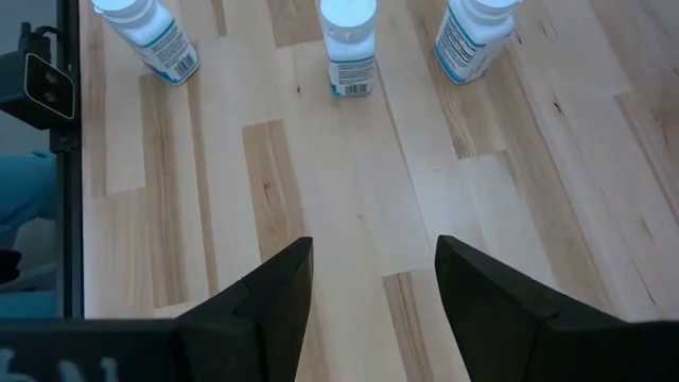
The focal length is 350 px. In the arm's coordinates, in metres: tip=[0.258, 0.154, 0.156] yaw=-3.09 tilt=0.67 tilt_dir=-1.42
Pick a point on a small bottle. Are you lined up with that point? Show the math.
Small bottle: at (350, 38)
Spot straight below the gripper: (374, 283)
Error right in the picture: about -0.013 m
Error up in the picture: about 0.162 m
Picture right, in the arm's axes = (cos(yaw), sin(yaw)) = (cos(-3.09), sin(-3.09)) = (-0.999, -0.052)
Picture up, in the arm's axes = (-sin(yaw), cos(yaw)) = (0.052, -0.999)
Move = error right * picture right + error up * picture up = -0.013 * (-0.999, -0.052) + 0.162 * (0.052, -0.999) = (0.021, -0.161) m
New position = tip + move = (0.258, 0.154) + (0.021, -0.161) = (0.279, -0.007) m
Distance to move = sqrt(0.021^2 + (-0.161)^2) = 0.162 m
Lined up (within 0.02 m)? 0.162 >= 0.02, so no
